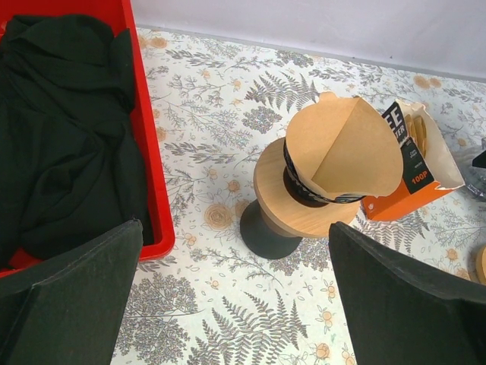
Along the line the hand is pointing, how far ahead of the fingertips does the red bin seen at (146, 129) lie? I need it in centimeters. Reply in plain English.

Measured along the approach axis, the fingertips are short of the red bin seen at (146, 129) by 23.4 centimeters.

How far forward must the end effector still travel before its fingertips draw level with the orange filter box seen at (414, 189)? I need it in centimeters. Reply in plain English.

The along-axis distance from the fingertips to the orange filter box seen at (414, 189) works out to 19.4 centimeters.

Report fingertip-to-dripper seen at (295, 176) range. I need it in centimeters. Reply in plain English.

Distance from the claw tips to the dripper seen at (295, 176) is estimated at 14.6 centimeters.

To get my fingers lined up with the red bin seen at (146, 129), which way and how far do I move sideways? I need it in centimeters. Reply in plain English.

The left/right displacement of the red bin seen at (146, 129) relative to the tool tip is 11.6 centimeters to the left.

To center the gripper on the orange filter box seen at (414, 189), go left or right? Reply in plain English.

Relative to my fingers, the orange filter box seen at (414, 189) is on my right.

